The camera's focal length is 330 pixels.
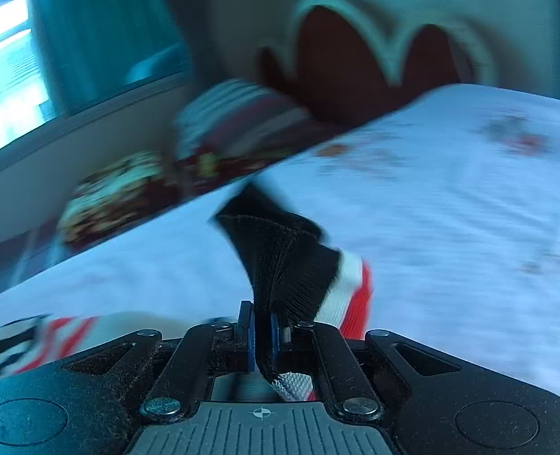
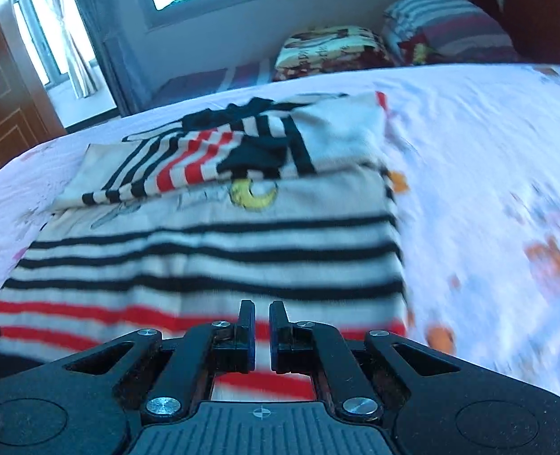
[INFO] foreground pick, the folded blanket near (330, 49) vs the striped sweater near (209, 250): striped sweater
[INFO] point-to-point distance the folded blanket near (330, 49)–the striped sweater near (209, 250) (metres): 1.25
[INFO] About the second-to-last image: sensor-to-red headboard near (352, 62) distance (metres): 1.18
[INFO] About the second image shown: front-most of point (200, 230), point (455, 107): point (200, 230)
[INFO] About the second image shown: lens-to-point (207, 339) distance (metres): 0.08
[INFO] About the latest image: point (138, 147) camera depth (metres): 0.48
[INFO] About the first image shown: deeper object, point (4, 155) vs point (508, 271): point (4, 155)
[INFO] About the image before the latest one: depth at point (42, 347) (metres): 0.26
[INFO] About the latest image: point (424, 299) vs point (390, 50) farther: point (390, 50)
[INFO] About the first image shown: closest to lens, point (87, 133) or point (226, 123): point (226, 123)
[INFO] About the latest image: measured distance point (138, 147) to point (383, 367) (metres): 0.50
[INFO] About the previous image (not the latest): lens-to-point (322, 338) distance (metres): 0.09
